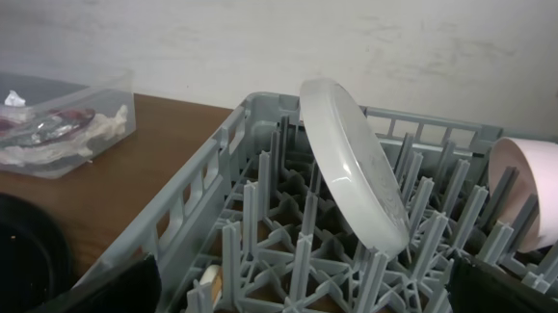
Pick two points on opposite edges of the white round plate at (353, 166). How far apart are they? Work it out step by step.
Real size ≈ 15.6 cm
Edge pixels: (314, 80), (395, 254)
Size in pixels = √((395 − 314)² + (254 − 80)²) = 192 px
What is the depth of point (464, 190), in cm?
44.4
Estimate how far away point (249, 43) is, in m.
0.59
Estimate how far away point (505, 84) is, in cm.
56.1
